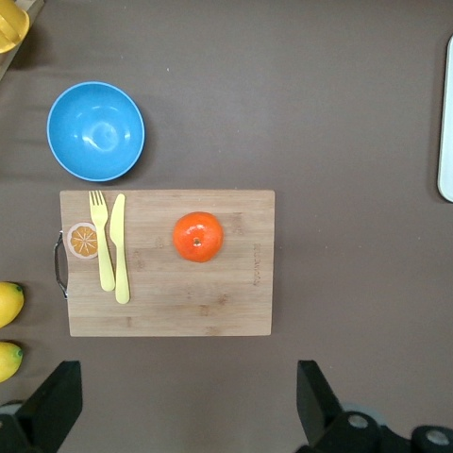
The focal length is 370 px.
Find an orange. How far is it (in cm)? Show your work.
Location: (198, 230)
Edge pixels: (173, 236), (223, 236)
Apparent size = 223 - 173 = 50 px
Real size ~ 7.1 cm
Distance from the camera = focal length * real size / apparent size = 370 * 7.1 / 50 = 52.5 cm
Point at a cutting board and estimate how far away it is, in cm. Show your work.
Location: (220, 296)
Edge pixels: (67, 263), (272, 263)
Apparent size = 272 - 67 = 205 px
Real size ~ 32.1 cm
Distance from the camera = focal length * real size / apparent size = 370 * 32.1 / 205 = 57.9 cm
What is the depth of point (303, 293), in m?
0.602
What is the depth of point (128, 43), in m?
0.535
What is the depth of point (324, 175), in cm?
57.2
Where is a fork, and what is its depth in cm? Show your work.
Location: (98, 208)
Edge pixels: (96, 191), (110, 291)
Apparent size = sqrt((110 - 96)**2 + (291 - 191)**2) = 101 px
Real size ~ 15.7 cm
Distance from the camera = focal length * real size / apparent size = 370 * 15.7 / 101 = 57.5 cm
